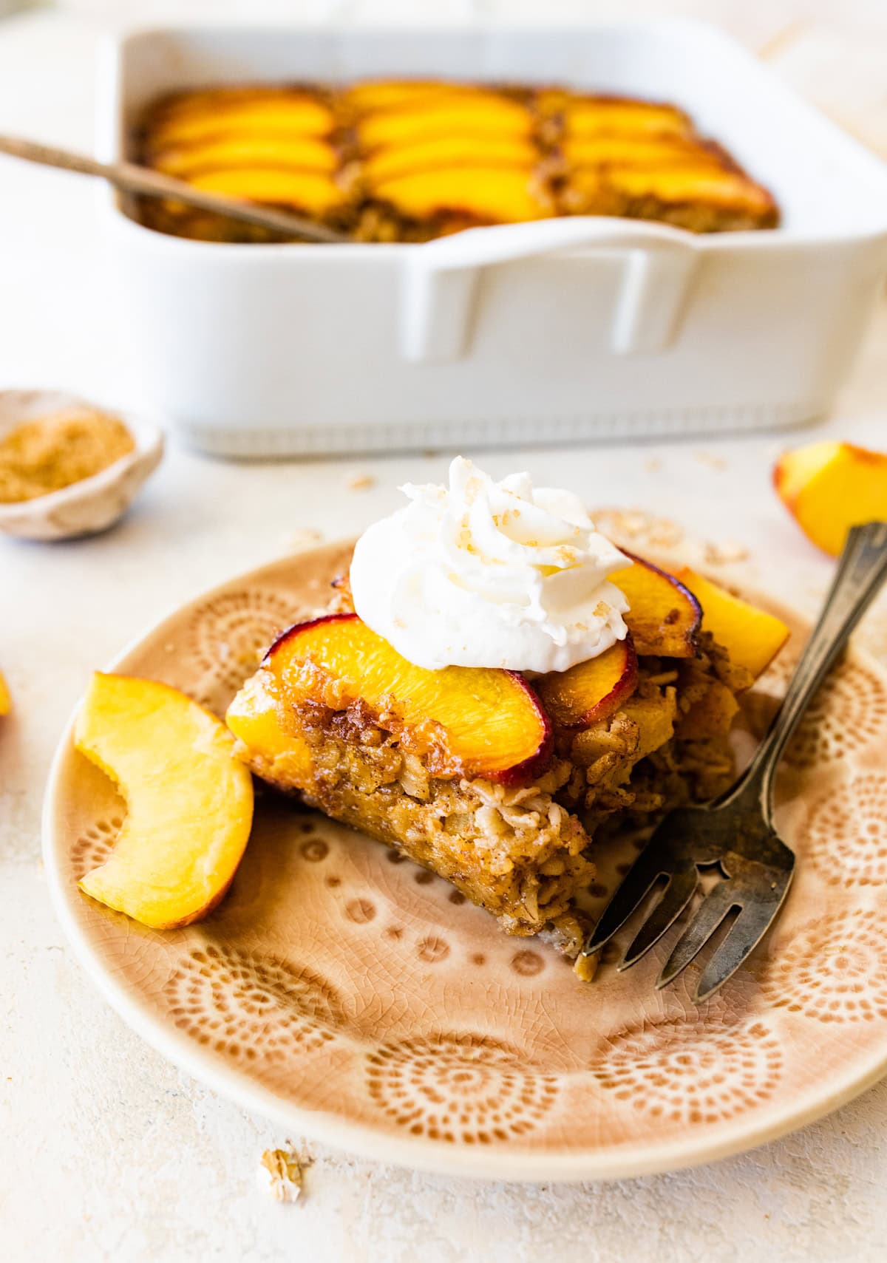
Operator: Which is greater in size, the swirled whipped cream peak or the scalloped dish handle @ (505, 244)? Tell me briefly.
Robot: my pick is the scalloped dish handle
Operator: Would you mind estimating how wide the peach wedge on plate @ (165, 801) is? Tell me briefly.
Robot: I'd estimate 2.7 cm.
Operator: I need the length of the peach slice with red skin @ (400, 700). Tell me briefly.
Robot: I make the peach slice with red skin @ (400, 700) about 6.3 cm.
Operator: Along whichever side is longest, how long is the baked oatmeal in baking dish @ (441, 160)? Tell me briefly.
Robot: I'd say 22.8 cm.
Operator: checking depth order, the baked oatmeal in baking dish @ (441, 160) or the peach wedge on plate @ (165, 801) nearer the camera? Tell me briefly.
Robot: Closer: the peach wedge on plate
